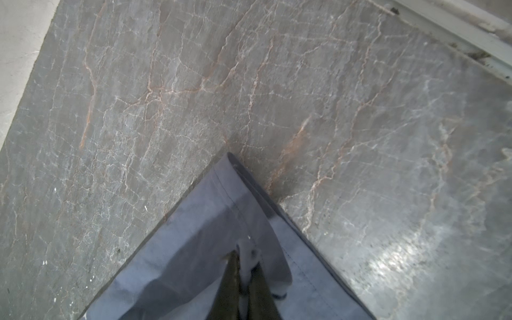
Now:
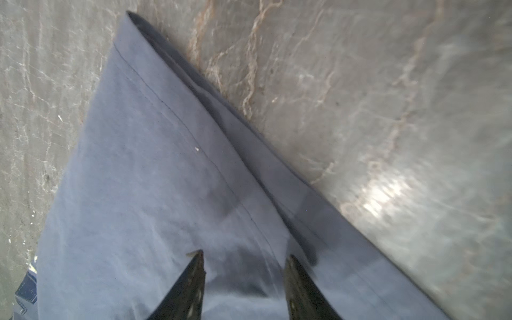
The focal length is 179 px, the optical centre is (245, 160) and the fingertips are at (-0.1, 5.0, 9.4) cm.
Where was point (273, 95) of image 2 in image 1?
[325, 230]
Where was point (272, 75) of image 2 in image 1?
[325, 218]
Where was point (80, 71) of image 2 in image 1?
[174, 181]
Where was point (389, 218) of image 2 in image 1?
out of view
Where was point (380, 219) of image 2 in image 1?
out of view
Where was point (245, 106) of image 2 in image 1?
[303, 233]
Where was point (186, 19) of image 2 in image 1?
[264, 170]
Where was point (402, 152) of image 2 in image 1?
[418, 287]
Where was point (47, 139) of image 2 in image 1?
[128, 221]
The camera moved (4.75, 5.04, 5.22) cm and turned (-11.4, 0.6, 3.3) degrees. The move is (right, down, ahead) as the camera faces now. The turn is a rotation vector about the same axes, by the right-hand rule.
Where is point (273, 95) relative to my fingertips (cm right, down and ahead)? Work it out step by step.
Match in image 1: (325, 230)
Lens distortion: small, but non-square pixels can throw off triangulation
Depth ≈ 9.3 cm
Right of the camera ≈ 1.4 cm
Down from the camera ≈ -3.1 cm
From the fingertips = (right, down, depth) − fingertips = (1.4, -3.1, 9.3) − (-0.1, 5.0, 9.4) = (1.5, -8.1, -0.1) cm
Between the fingers? no
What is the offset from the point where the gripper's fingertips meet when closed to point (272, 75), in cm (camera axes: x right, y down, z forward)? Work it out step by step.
Match in image 1: (325, 218)
Lens distortion: small, but non-square pixels can throw off triangulation
Depth ≈ 9.1 cm
Right of the camera ≈ 1.4 cm
Down from the camera ≈ -4.0 cm
From the fingertips = (right, down, depth) − fingertips = (1.4, -4.0, 9.1) − (-0.1, 5.0, 9.4) = (1.5, -9.0, -0.3) cm
Between the fingers? no
